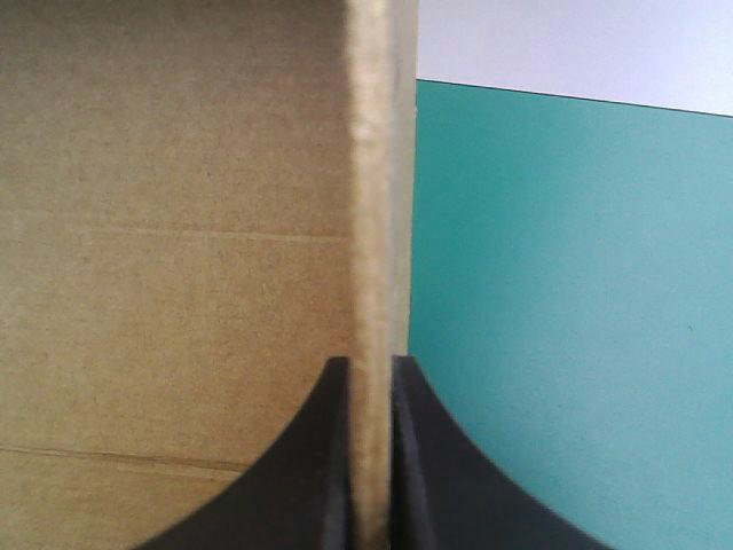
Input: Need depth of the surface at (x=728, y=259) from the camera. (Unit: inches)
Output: ~17.7 inches
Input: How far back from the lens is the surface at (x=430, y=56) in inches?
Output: ~21.5 inches
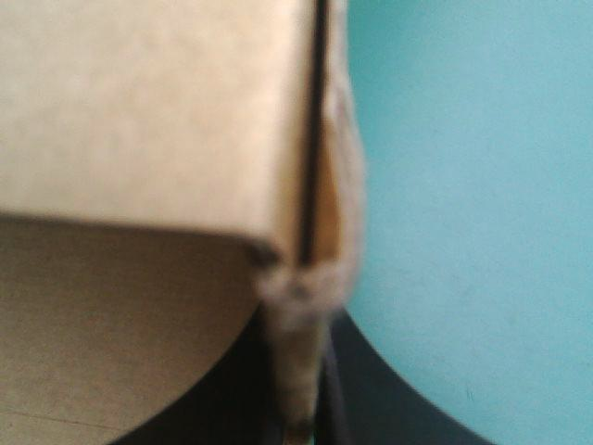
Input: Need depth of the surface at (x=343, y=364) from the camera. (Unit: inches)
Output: ~3.2 inches
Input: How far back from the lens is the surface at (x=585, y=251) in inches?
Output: ~8.3 inches
